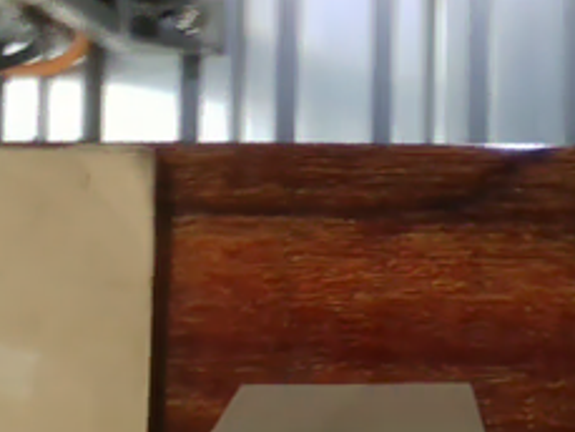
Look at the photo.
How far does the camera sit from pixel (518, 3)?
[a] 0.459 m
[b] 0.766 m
a

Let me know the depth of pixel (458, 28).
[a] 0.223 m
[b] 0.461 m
b

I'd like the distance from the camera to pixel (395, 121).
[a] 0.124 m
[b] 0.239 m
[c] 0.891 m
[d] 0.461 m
d

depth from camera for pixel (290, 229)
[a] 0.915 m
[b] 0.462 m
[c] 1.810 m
b

